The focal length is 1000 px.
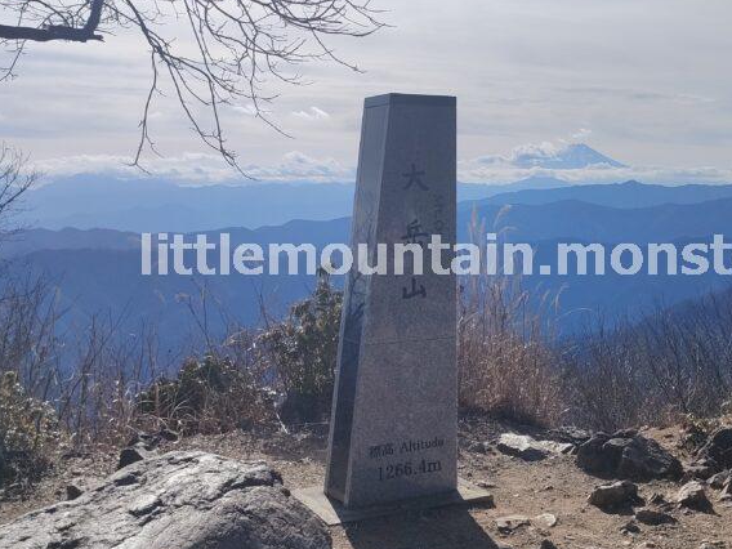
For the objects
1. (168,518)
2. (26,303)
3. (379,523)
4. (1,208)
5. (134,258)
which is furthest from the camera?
(134,258)

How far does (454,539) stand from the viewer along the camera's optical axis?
492 centimetres

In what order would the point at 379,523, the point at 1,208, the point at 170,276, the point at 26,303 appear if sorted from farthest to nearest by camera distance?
the point at 1,208 → the point at 170,276 → the point at 26,303 → the point at 379,523

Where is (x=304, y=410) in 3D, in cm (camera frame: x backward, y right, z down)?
(-778, -47, 105)

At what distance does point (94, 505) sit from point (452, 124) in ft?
8.72

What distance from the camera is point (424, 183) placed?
5.23 meters

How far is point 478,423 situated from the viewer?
768 centimetres

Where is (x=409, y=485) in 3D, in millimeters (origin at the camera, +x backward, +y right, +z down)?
(-5399, 236, 1141)

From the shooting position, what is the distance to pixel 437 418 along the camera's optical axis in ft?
17.8

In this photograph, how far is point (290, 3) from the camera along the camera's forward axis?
4938mm

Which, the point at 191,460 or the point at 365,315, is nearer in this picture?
the point at 191,460

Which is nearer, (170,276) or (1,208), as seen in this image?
(170,276)

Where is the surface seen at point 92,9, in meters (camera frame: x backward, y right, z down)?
(-4.70, -1.24, -1.21)

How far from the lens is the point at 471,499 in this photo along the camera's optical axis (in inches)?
214

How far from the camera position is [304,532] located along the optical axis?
11.6 feet

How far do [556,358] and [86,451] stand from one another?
4.81m

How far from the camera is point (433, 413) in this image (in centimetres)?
542

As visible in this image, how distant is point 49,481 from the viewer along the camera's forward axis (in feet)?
20.1

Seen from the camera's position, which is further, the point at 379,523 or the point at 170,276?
the point at 170,276

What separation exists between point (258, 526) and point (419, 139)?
246 cm

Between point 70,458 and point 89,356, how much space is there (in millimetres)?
1492

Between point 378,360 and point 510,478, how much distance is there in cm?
149

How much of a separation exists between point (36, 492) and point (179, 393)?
2.08m
